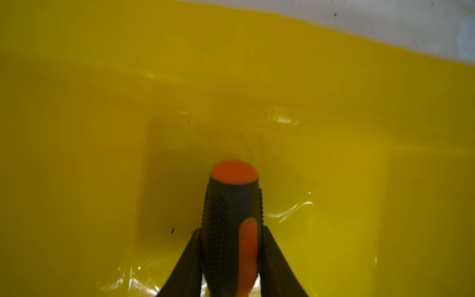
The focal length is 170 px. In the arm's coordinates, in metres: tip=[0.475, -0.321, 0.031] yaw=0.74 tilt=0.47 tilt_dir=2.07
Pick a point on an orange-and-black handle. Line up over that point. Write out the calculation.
Orange-and-black handle: at (233, 206)
Going straight down, the gripper lands at: (230, 239)
Offset right in the image ≈ -0.001 m
Offset up in the image ≈ 0.025 m
Image right, in the arm's axes = (cos(yaw), sin(yaw)) = (cos(0.74), sin(0.74)) = (0.738, 0.674)
Image up, in the arm's axes = (-sin(yaw), cos(yaw)) = (-0.674, 0.738)
Move = offset right × image right + offset up × image up = -0.001 × (0.738, 0.674) + 0.025 × (-0.674, 0.738) = (-0.018, 0.018) m
Goal = tip + move = (0.475, -0.321) + (-0.018, 0.018) = (0.457, -0.303) m
Length of the move = √((-0.018)² + 0.018²) = 0.025 m
Lined up before the move (within 0.02 m)? 0.025 ≥ 0.02, so no
